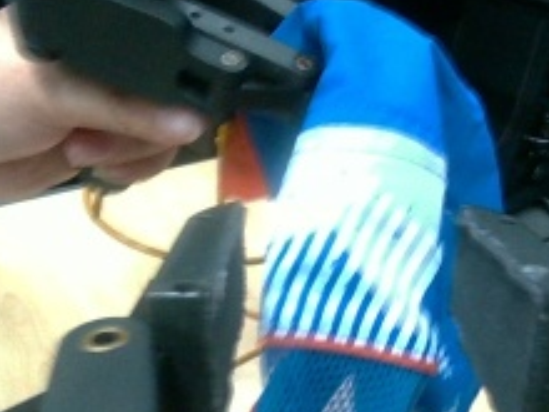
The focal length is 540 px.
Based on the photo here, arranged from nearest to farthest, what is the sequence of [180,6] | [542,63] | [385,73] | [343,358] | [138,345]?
[138,345] → [343,358] → [385,73] → [180,6] → [542,63]

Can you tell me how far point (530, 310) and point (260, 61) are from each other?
4.56 inches

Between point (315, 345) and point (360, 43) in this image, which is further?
point (360, 43)

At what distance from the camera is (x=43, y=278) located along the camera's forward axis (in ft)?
1.744

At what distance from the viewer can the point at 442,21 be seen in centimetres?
151.0

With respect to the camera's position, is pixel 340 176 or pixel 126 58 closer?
pixel 340 176

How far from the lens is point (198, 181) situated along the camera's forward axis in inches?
28.42

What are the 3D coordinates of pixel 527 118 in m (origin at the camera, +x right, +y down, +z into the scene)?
(0.741, -0.255, 1.560)

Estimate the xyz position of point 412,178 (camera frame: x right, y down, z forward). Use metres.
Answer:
(0.036, -0.007, 0.139)

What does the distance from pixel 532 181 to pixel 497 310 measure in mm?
2046

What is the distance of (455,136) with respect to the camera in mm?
166

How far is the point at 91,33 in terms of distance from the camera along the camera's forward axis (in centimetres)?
15.7

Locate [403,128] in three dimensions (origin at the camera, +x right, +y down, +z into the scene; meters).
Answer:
(0.034, -0.021, 0.144)

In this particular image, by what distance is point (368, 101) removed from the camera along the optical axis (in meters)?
0.147

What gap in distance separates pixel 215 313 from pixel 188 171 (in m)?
0.678

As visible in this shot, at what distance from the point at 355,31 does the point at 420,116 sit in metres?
0.038

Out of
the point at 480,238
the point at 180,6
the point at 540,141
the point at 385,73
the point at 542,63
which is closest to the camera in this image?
the point at 480,238

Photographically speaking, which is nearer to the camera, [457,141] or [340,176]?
[340,176]

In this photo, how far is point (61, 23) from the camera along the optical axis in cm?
15.6

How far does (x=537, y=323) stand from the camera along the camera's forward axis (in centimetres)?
7.0

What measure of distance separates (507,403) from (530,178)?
2022 millimetres

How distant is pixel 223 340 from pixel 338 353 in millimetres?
50

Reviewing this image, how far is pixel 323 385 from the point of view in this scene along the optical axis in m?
0.124
